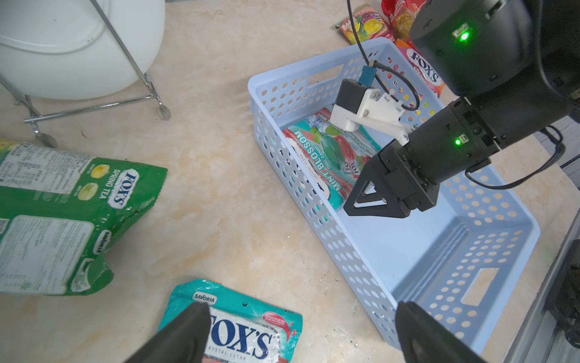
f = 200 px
[request] what depth is the basket at (313,201) at
a. 8.8 cm b. 13.8 cm c. 33.8 cm d. 21.6 cm
[reply] d
[request] what depth is the teal bag at (242,333) at
a. 4.6 cm b. 19.5 cm c. 9.5 cm
[reply] b
[request] what depth is the crumpled green bag at (62,204) at
a. 18.6 cm b. 35.8 cm
[reply] a
